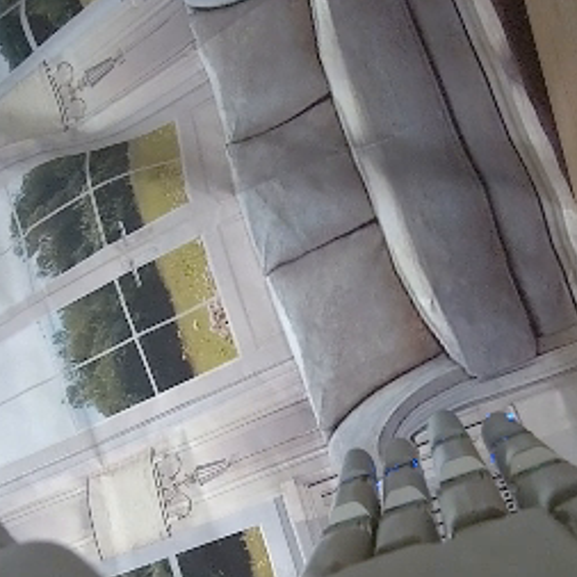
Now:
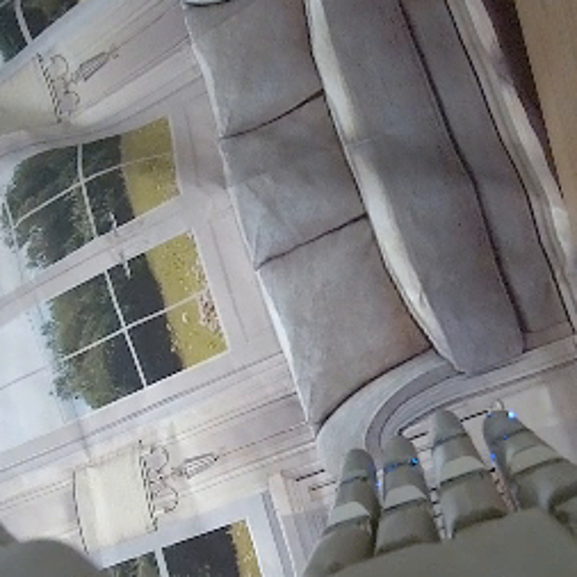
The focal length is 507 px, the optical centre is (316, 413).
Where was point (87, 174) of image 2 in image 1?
[95, 182]
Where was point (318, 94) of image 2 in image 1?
[325, 97]
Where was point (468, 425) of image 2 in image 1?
[473, 427]
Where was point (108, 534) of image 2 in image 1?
[123, 542]
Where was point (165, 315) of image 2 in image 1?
[176, 323]
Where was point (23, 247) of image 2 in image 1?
[33, 256]
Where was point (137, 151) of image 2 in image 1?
[145, 158]
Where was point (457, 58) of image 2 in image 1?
[466, 58]
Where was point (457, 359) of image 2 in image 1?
[469, 363]
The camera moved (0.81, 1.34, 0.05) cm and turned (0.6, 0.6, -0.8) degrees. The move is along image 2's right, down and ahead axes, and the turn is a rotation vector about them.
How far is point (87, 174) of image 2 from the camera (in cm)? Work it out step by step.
Match in image 1: (95, 182)
Lens distortion: small, but non-square pixels can throw off triangulation
Depth: about 69.1 cm
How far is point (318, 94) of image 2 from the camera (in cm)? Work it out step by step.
Match in image 1: (325, 97)
Lens distortion: small, but non-square pixels can throw off triangulation
Depth: about 66.6 cm
